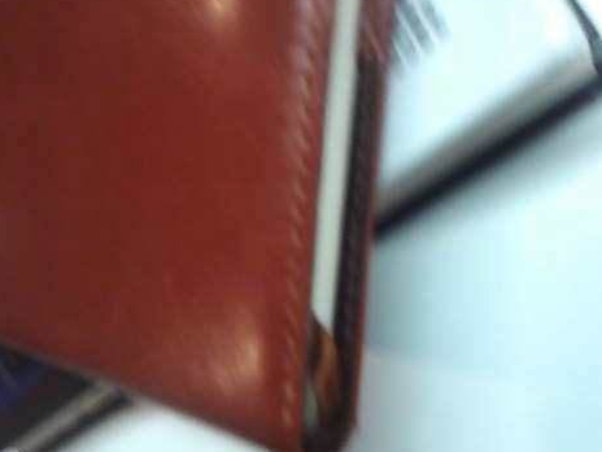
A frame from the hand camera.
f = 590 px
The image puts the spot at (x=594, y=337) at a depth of 10.4 cm.
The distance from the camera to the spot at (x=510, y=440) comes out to 11.3 cm.
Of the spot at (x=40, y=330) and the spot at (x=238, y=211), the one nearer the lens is the spot at (x=238, y=211).
